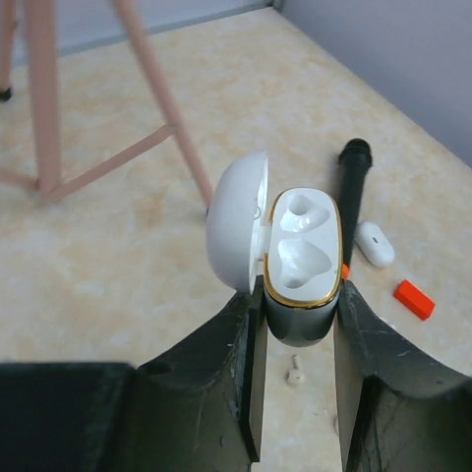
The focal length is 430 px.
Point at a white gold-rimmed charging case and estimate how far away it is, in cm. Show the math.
Location: (287, 236)
Edge pixels: (219, 180), (336, 301)
Size in the image = √((336 − 219)² + (301 − 180)²) = 168 px
Physical size ≈ 4.9 cm
Depth = focal length × physical size / size in the image = 430 × 4.9 / 168 = 12.5 cm
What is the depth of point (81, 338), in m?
0.367
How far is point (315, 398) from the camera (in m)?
0.419
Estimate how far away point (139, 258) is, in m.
0.432
